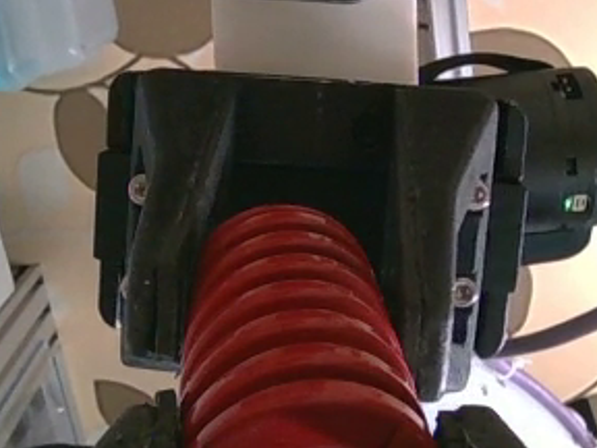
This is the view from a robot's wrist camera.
Measured from the camera, pixel (367,343) is 3.8 inches away.
In camera coordinates, the spring @ (301,407) has a depth of 3.3 inches.
Of the two, pixel (179,281) and pixel (295,140), the farther is pixel (295,140).
Along the camera's viewing axis, pixel (48,152) is 29.1 inches out.
Measured from the camera, pixel (71,345) is 31.9 inches away.
